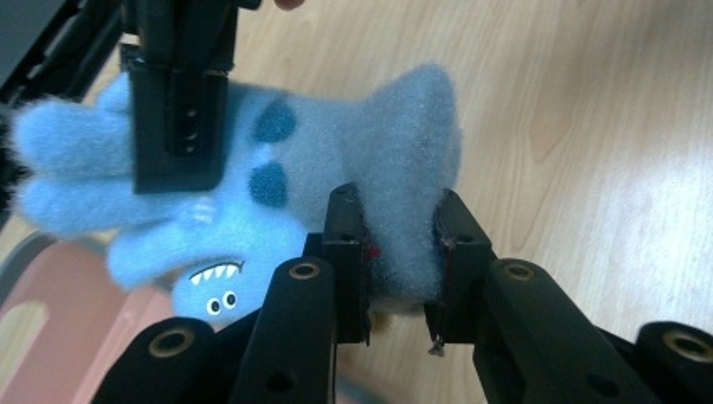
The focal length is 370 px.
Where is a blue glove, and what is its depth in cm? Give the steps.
Location: (278, 184)
Edges: (17, 203), (441, 189)
Span in pixels = sqrt((441 - 17)^2 + (203 - 189)^2) = 424 px
Real span ≈ 11.5 cm
Distance from the camera = focal length * real span / span in pixels = 370 * 11.5 / 424 = 10.0 cm
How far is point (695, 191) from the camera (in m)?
0.197
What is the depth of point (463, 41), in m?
0.278
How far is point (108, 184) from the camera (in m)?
0.108
